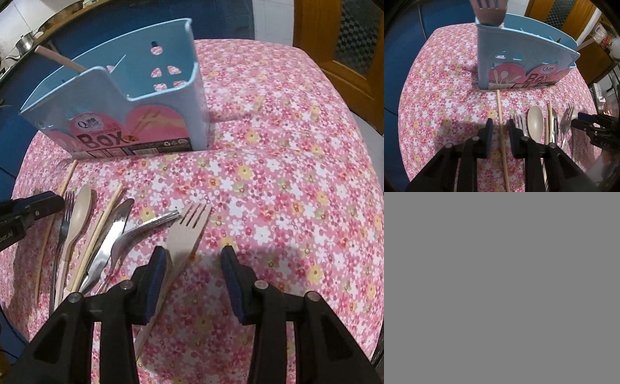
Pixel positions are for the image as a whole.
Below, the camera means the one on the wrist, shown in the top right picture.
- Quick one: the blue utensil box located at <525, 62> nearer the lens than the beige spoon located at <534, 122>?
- Yes.
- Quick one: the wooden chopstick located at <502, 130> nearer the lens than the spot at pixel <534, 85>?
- Yes.
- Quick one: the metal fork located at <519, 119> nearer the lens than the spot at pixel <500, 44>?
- No.
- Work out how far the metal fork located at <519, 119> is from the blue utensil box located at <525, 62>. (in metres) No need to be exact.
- 0.08 metres.
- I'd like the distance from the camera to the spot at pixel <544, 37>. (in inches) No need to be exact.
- 5 inches.
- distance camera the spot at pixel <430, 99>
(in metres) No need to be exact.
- 0.12 metres.
